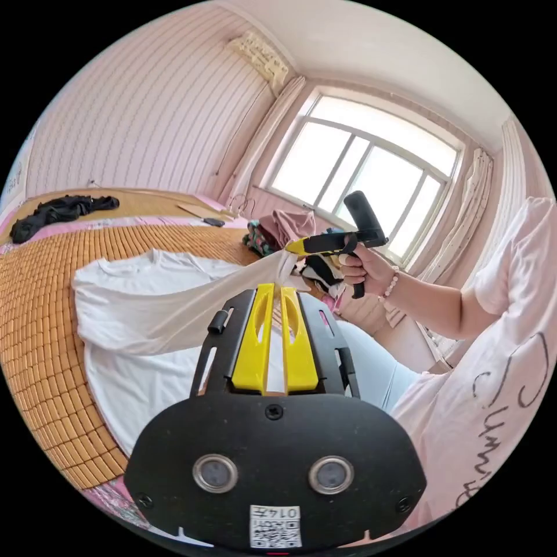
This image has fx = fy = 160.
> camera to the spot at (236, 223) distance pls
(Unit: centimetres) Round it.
141 cm
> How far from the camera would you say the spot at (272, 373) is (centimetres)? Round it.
38 cm
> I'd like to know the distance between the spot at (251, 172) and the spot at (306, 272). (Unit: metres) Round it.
1.93 m
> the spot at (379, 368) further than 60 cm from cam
nope
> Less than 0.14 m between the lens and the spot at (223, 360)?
yep
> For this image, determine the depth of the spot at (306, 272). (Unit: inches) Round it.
40 in
